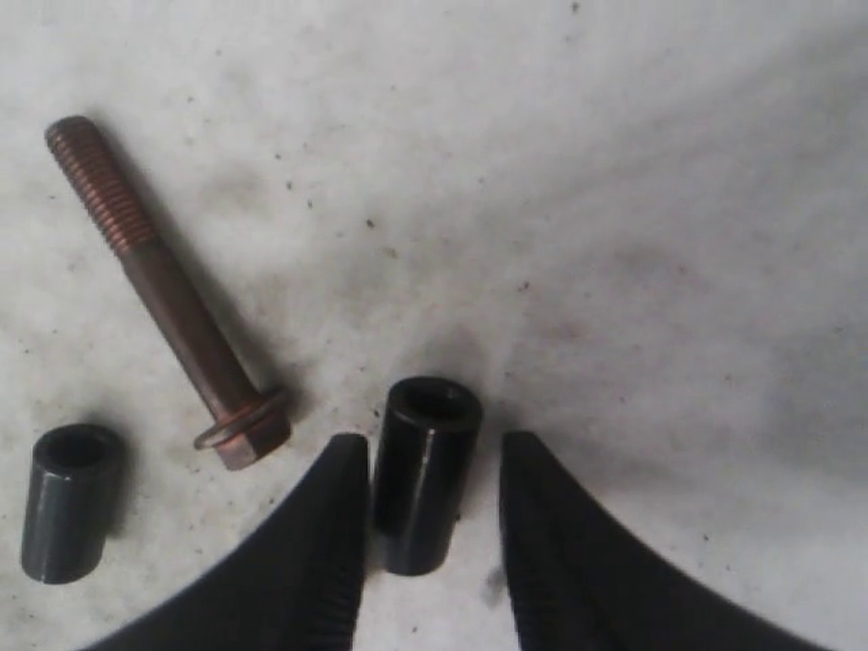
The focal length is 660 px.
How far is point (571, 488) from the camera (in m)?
0.094
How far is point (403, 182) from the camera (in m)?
0.120
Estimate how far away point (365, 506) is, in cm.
11.0
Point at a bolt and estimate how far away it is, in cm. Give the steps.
Position in the image: (251, 426)
Endpoints: (97, 128), (259, 458)
Span in pixels = √((259 - 97)² + (458 - 128)²) = 368 px
Real span ≈ 7.2 cm
Distance = focal length · real span / span in pixels = 660 · 7.2 / 368 = 12.9 cm
